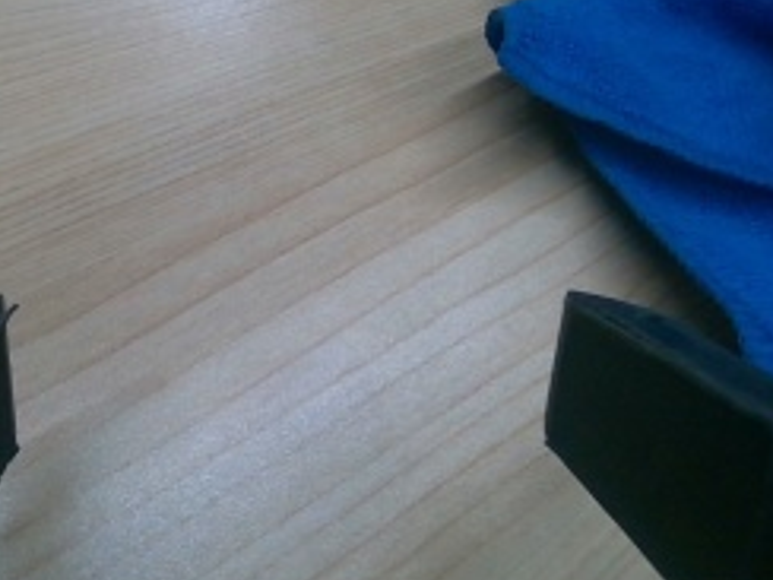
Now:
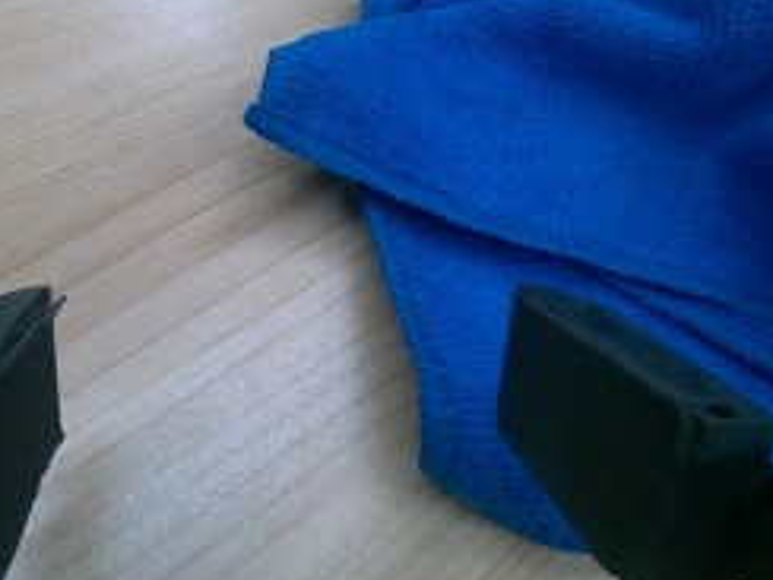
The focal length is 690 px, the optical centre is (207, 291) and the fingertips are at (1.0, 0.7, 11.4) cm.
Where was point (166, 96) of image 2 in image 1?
[274, 109]
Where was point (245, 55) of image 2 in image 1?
[355, 68]
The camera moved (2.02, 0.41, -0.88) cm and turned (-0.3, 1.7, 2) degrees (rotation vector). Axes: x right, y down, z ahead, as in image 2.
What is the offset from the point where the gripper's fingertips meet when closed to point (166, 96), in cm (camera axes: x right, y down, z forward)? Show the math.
In image 1: (274, 109)
Lens distortion: small
Without the rotation = (274, 109) rotated by (0.3, -1.7, -2) degrees = (247, 104)
Parallax in x = 247 - 166 = 81 px
Pixels from centre = 247 - 207 = 40 px
Depth = (focal length * move right - pixels from centre * move ahead) / parallax = (690 * 2.02 - 40 * (-0.88)) / 81 = (1393.8 - (-35.2)) / 81 = 1429 / 81 = 17.6 cm
Right of the camera = (x - centre x) * depth / focal length = (166 - 207) * 17.6 / 690 = -1.0 cm
Down from the camera = (y - centre y) * depth / focal length = (96 - 291) * 17.6 / 690 = -5.0 cm
Offset = (right, down, depth) - fingertips = (-1.0, -5.0, 17.6) - (1.0, 0.7, 11.4) = (-2.0, -5.7, 6.2) cm
Between the fingers? no
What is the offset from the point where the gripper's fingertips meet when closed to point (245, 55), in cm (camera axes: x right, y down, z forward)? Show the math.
In image 1: (355, 68)
Lens distortion: small
Without the rotation = (355, 68) rotated by (0.3, -1.7, -2) degrees = (326, 61)
Parallax in x = 326 - 245 = 81 px
Pixels from centre = 326 - 207 = 119 px
Depth = (focal length * move right - pixels from centre * move ahead) / parallax = (690 * 2.02 - 119 * (-0.88)) / 81 = (1393.8 - (-104.72)) / 81 = 1498.52 / 81 = 18.5 cm
Right of the camera = (x - centre x) * depth / focal length = (245 - 207) * 18.5 / 690 = 1.0 cm
Down from the camera = (y - centre y) * depth / focal length = (55 - 291) * 18.5 / 690 = -6.3 cm
Offset = (right, down, depth) - fingertips = (1.0, -6.3, 18.5) - (1.0, 0.7, 11.4) = (0.0, -7.0, 7.1) cm
Between the fingers? no
